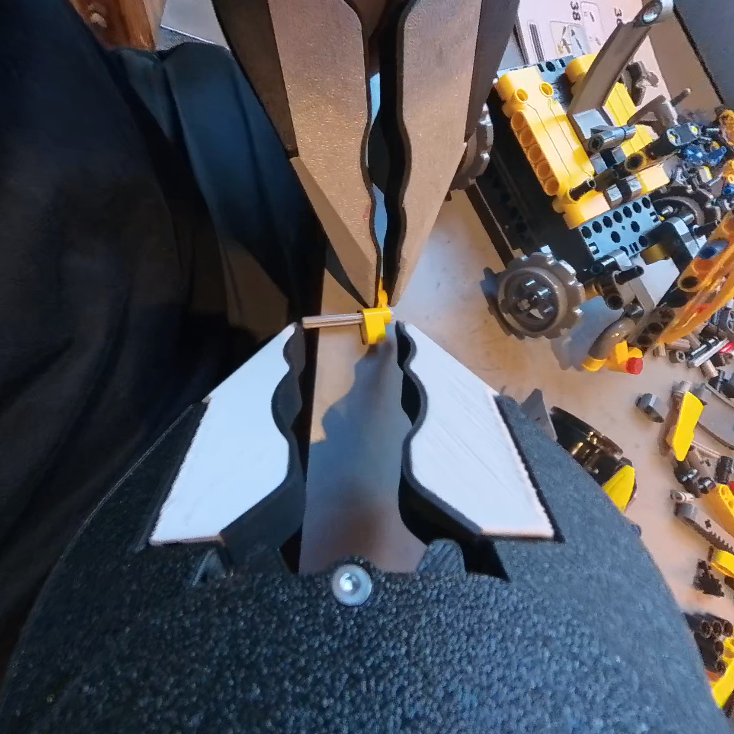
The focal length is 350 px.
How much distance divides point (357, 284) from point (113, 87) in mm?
105

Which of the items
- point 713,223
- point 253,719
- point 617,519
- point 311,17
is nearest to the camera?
point 253,719

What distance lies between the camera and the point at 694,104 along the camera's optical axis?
0.884 ft

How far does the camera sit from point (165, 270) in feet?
0.381

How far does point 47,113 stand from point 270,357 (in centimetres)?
8.3

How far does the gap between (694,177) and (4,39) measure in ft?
1.153

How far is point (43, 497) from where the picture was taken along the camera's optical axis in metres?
0.096

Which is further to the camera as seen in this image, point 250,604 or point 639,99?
point 639,99

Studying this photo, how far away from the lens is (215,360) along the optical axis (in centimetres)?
14.9

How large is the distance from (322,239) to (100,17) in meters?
1.103

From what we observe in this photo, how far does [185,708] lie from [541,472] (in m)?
0.070

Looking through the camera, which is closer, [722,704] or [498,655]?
[498,655]

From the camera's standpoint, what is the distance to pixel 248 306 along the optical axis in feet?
0.749

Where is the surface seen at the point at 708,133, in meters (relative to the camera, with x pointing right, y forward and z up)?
(0.245, 0.259, 0.169)

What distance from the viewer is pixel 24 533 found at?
0.094 m

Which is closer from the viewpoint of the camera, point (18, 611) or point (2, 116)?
point (2, 116)

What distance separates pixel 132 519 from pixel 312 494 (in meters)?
0.078

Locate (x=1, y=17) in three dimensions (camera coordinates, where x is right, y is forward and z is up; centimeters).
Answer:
(-9.0, 8.1, 8.6)

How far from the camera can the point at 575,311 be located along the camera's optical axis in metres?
0.148

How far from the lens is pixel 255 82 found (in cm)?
9.6

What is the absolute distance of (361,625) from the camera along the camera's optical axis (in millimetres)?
48

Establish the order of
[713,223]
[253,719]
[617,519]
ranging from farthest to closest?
[713,223]
[617,519]
[253,719]

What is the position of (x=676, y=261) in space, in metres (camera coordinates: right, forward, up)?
(0.151, 0.177, 0.053)
